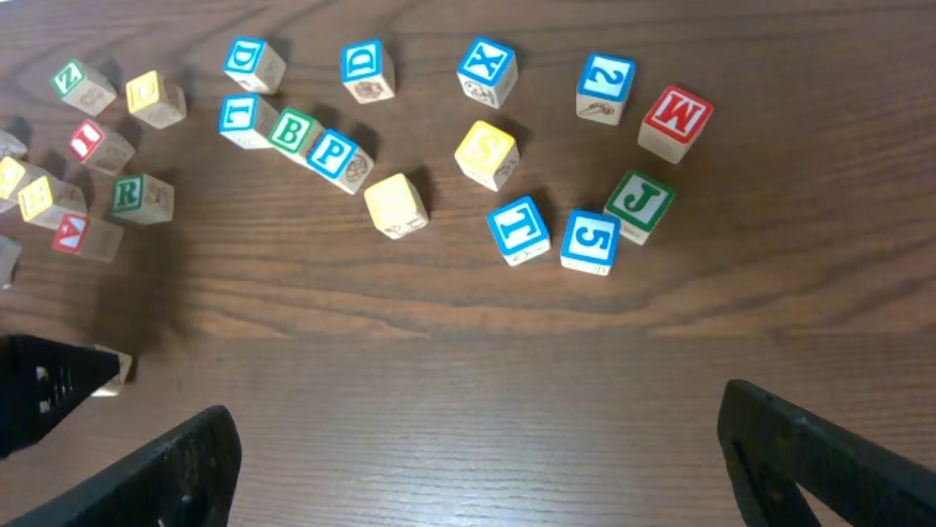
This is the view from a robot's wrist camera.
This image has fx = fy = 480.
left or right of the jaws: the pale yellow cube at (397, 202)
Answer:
left
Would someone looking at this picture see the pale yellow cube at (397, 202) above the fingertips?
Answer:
yes
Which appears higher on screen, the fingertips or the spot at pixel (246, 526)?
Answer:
the fingertips
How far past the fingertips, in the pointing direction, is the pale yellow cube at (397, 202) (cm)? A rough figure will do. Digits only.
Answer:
23
